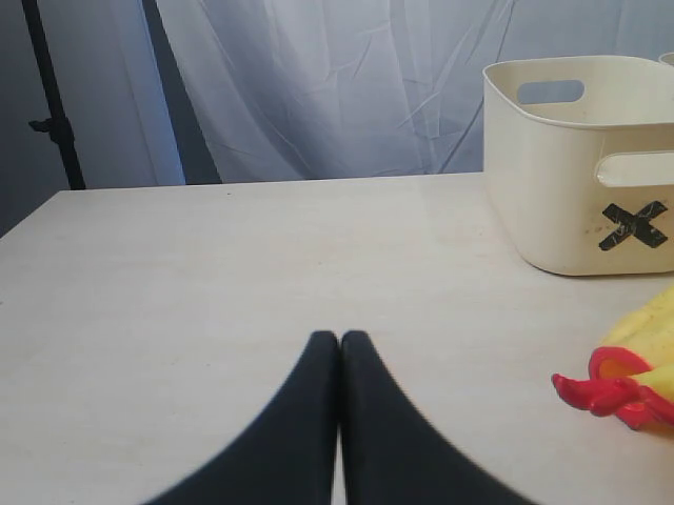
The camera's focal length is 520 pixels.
pixel (182, 362) range from camera: 15.9 in
distance from camera to pixel (243, 283): 19.4 in
pixel (354, 94) z distance from camera: 31.7 in
